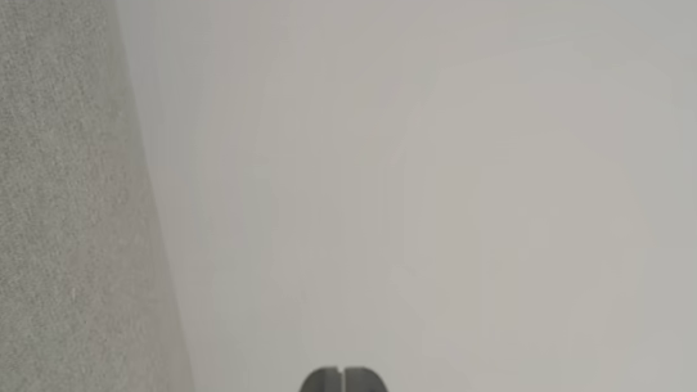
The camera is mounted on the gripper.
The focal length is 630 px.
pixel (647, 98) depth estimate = 48.6 cm
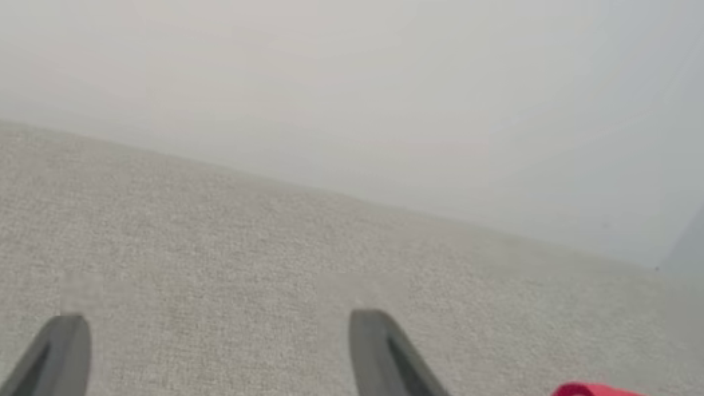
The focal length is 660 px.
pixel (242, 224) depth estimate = 40.4 cm
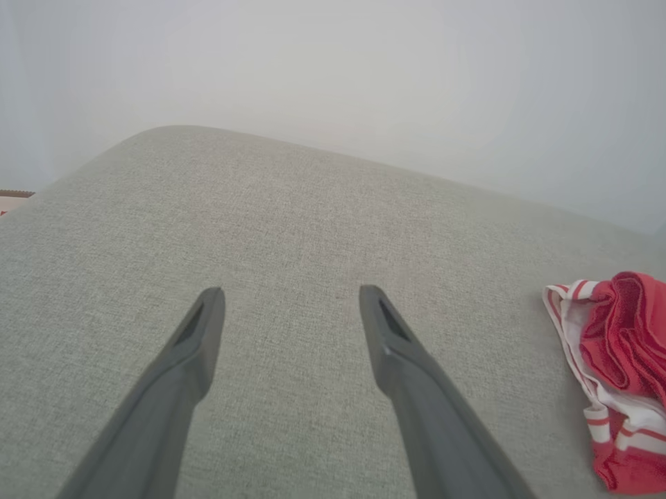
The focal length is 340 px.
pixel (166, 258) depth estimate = 25.5 cm
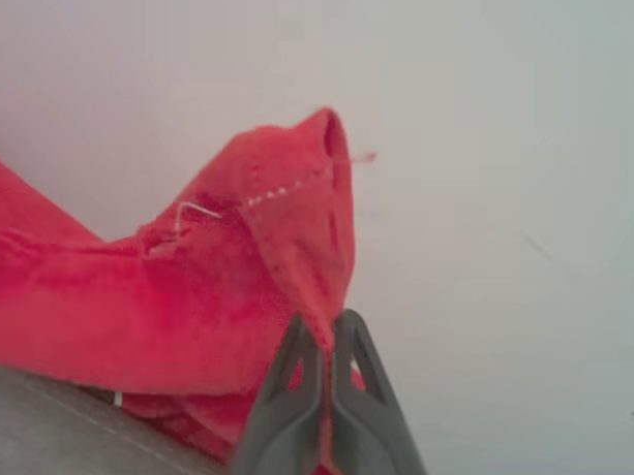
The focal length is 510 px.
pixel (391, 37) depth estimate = 22.2 cm
